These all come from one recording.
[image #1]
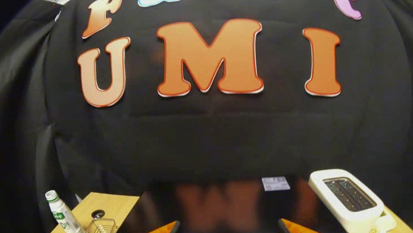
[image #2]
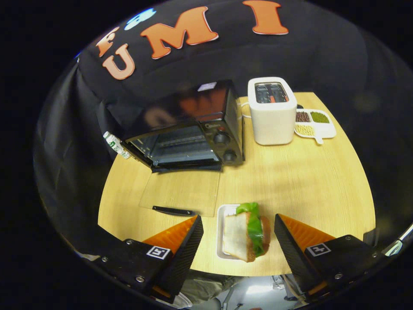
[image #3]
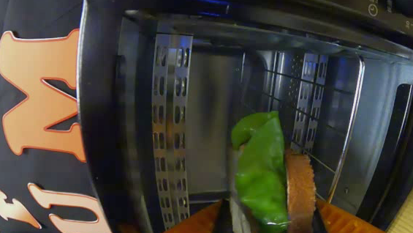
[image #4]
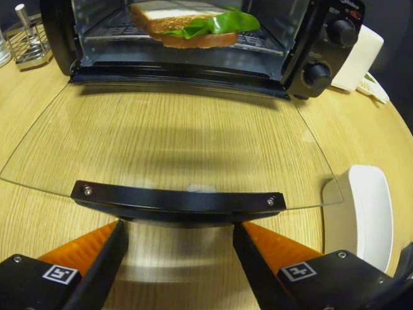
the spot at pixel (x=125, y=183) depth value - 15.8cm.
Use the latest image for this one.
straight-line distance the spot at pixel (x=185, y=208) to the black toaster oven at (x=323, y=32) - 22.4cm.
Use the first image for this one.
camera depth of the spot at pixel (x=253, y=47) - 57.6cm.
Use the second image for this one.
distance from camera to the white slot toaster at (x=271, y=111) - 29.2cm.
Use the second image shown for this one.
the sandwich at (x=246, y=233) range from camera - 17.7cm.
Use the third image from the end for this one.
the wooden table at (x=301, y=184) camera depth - 29.7cm.
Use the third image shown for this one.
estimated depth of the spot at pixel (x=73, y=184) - 61.1cm.
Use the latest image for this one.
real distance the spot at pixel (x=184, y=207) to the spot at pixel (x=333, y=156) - 21.1cm.
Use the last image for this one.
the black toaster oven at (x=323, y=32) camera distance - 15.1cm.
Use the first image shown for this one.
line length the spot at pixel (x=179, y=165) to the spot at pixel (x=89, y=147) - 46.2cm.
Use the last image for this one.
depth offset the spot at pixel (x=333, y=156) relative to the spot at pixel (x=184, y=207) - 12.0cm.
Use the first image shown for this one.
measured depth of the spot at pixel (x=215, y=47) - 58.8cm.
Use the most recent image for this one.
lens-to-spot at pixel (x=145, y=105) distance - 21.0cm.
